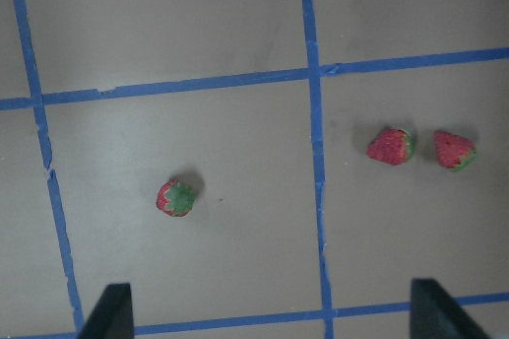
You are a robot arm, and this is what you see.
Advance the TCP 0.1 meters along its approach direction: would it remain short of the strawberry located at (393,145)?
yes
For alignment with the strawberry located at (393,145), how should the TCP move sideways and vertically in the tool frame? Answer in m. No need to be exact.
right: 0.12, up: 0.02
